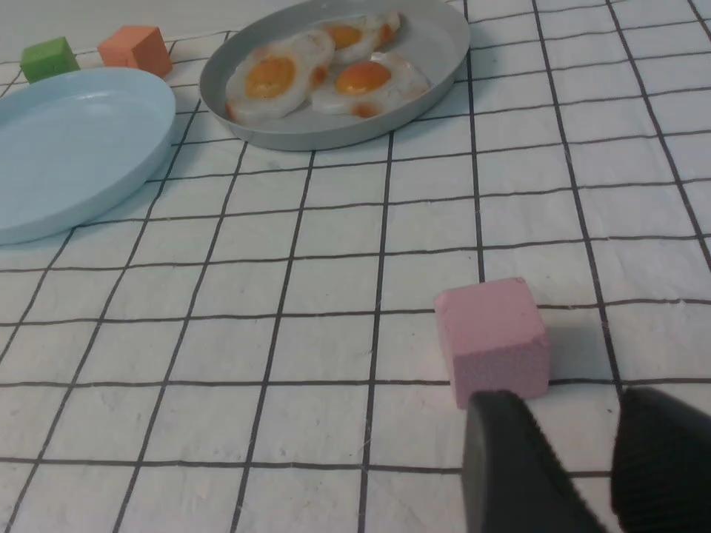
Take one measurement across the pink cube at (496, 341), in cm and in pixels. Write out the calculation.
Actual size ≈ 3.7 cm
Edge pixels: (442, 350), (546, 334)
Apparent size = √((546 − 442)² + (350 − 334)²) = 105 px
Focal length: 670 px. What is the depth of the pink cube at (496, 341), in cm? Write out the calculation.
Depth = focal length × actual size / apparent size = 670 × 3.7 / 105 = 23.6 cm
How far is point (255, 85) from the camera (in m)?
0.47
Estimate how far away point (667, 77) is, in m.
0.39
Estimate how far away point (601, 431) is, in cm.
24.8
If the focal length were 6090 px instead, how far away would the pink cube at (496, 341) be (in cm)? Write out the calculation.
Depth = focal length × actual size / apparent size = 6090 × 3.7 / 105 = 214.6 cm
